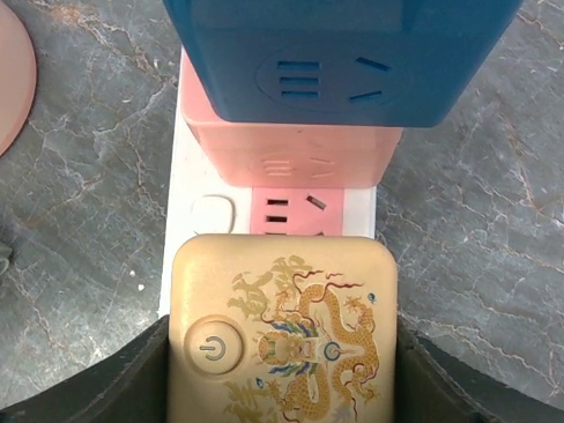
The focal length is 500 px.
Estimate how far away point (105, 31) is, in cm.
23.0
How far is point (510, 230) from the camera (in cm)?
20.7
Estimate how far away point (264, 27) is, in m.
0.08
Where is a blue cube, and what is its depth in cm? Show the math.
Pixel: (364, 58)
Edges: (191, 58), (484, 58)
Size in pixels = 484 − 191 = 293 px
Physical size ≈ 5.2 cm
Distance from the camera = focal length × physical size ÷ size in pixels = 500 × 5.2 ÷ 293 = 8.9 cm
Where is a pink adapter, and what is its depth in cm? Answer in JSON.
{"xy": [265, 156], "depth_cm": 14.8}
